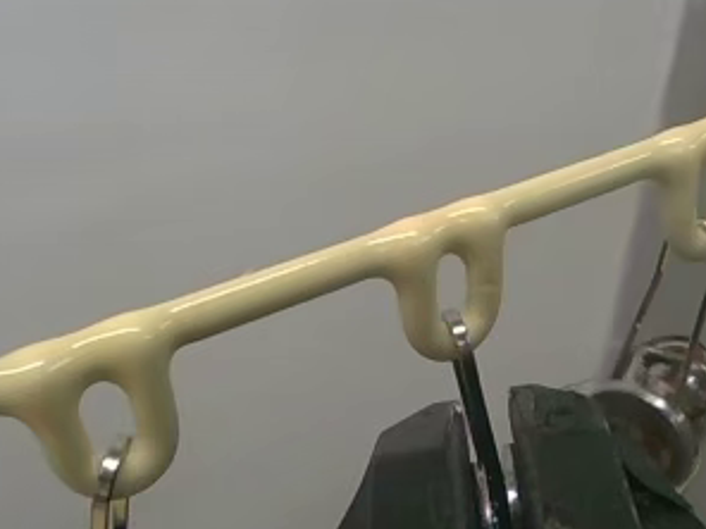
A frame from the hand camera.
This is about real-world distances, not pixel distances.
| Distance (pixel <590, 489>, pixel <475, 513>) | 1.0 cm |
| pixel <475, 513> depth estimate | 7.9 cm |
| viewer distance to pixel <590, 489> | 7.7 cm |
| distance from camera to pixel <585, 446> | 8.5 cm |
| depth order pixel <75, 439> vs pixel <697, 227> - farther | pixel <697, 227> |
